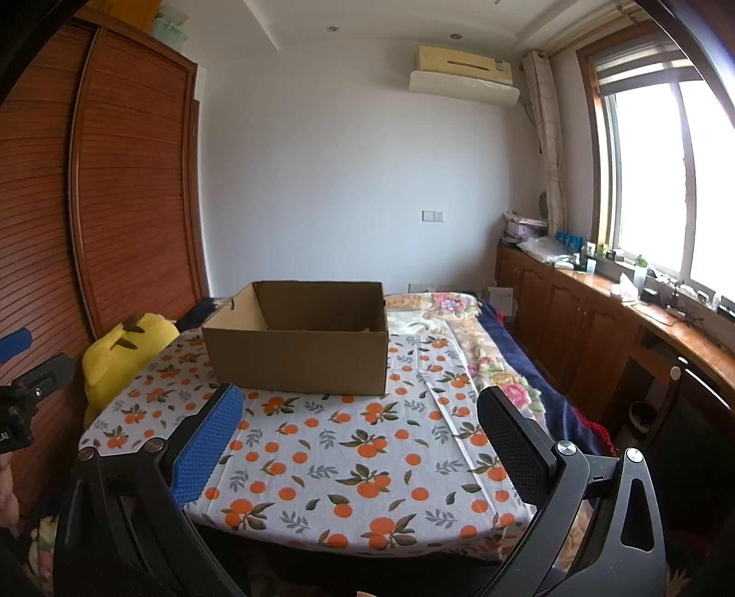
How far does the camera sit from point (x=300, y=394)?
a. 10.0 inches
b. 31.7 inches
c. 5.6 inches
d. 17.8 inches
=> d
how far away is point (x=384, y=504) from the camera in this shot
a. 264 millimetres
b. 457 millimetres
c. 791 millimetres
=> a
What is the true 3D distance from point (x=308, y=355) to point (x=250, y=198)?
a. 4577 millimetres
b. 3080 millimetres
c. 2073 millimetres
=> c
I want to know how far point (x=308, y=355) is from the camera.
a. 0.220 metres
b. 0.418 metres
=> b
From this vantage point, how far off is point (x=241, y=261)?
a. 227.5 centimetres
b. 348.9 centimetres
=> a
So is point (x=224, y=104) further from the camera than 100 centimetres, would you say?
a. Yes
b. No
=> a
